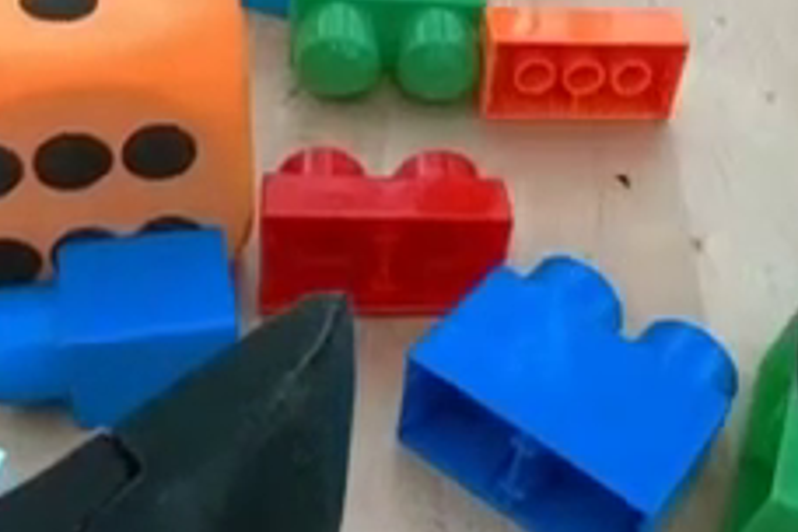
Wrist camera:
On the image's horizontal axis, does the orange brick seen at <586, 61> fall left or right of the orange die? Right
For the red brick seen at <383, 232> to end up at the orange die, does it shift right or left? Left
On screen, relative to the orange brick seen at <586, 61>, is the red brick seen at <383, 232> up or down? Down
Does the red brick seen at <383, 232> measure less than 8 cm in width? Yes
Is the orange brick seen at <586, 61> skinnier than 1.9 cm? No
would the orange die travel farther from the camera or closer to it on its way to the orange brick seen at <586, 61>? Farther
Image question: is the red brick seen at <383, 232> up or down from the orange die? Down
